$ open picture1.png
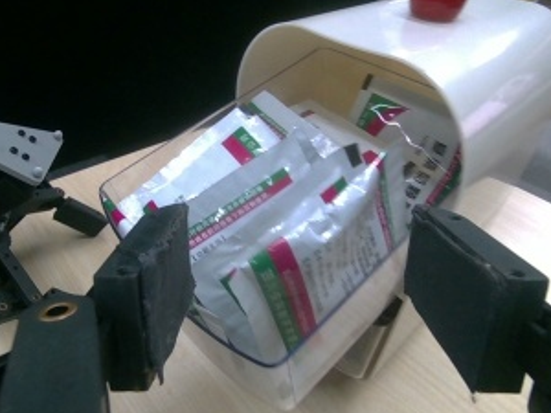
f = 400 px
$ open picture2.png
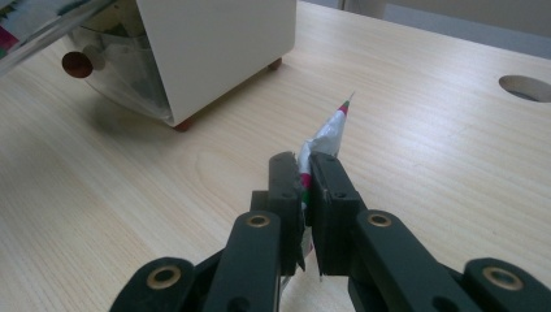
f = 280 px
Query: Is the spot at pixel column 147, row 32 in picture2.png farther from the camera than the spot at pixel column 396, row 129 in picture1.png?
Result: No.
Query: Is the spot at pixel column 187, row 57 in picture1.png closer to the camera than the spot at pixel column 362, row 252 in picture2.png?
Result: No.
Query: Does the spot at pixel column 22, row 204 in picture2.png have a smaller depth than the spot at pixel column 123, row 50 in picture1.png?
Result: Yes.
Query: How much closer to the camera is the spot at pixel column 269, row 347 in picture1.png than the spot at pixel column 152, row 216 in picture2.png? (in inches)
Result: 1.3 inches.
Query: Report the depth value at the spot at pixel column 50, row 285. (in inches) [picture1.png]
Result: Around 12.1 inches.
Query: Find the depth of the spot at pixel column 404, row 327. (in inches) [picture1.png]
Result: Around 9.6 inches.
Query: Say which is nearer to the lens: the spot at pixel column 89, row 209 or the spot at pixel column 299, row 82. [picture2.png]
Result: The spot at pixel column 89, row 209.
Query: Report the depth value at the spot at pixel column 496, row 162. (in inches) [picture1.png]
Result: Around 7.0 inches.
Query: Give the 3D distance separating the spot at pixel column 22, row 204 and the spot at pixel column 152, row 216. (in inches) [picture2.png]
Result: Around 3.3 inches.
